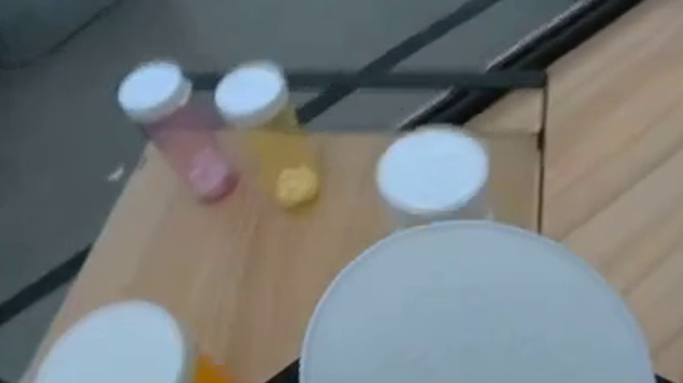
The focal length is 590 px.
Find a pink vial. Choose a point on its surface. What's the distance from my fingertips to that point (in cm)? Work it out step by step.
Where the fingertips would meet: pixel (459, 371), depth ≈ 11.0 cm
Pink vial: pixel (167, 116), depth ≈ 23.0 cm
Forward = object depth - fingertip depth = 23.0 - 11.0 = 12.0 cm
Right of the fingertips ≈ -10.3 cm
Down from the fingertips ≈ -7.8 cm
Distance = √(forward² + right² + down²) = √(12.0² + (-10.3)² + (-7.8)²) = 17.6 cm
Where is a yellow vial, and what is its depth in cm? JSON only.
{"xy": [260, 116], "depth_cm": 21.8}
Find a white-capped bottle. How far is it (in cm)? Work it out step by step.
Location: (431, 171)
Edge pixels: (375, 180), (487, 170)
Size in the image = √((487 - 375)² + (180 - 170)²) = 112 px
True size ≈ 3.3 cm
Distance from the camera = focal length · true size / size in the image = 590 · 3.3 / 112 = 17.4 cm
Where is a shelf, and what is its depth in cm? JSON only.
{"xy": [346, 207], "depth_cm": 25.8}
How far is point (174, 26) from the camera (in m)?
2.056
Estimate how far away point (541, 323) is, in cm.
7.6
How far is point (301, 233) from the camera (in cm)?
25.5
